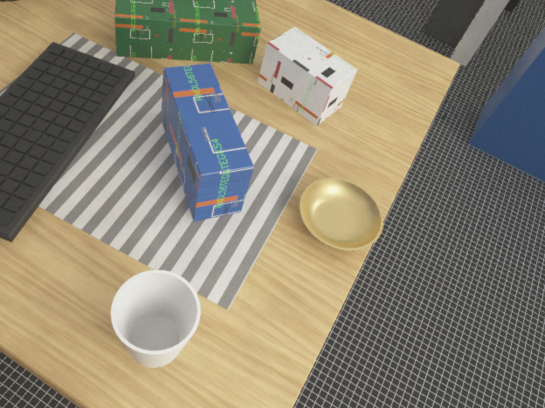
closer to camera: the box at (306, 75) or the keyboard at (23, 142)?
the keyboard
Looking at this photo, what's the depth of the bowl at (341, 214), in inches?
approx. 26.0 inches
what is distance between the box at (306, 75) and the keyboard at (23, 142)
Answer in inches.
approx. 14.8 inches
Which one is more in the foreground, point (490, 264) or point (214, 44)?
point (214, 44)
Figure out whether point (372, 278) or point (516, 209) is nearer the camera.
point (372, 278)
Report the depth value at point (268, 368). Answer in inches.
approx. 21.1 inches
Can you measure the bowl at (341, 214) to point (268, 368), in inches?
approx. 8.7 inches
Does the gap between the lens and point (24, 198) exceed 9 inches? (Y/N)
Y
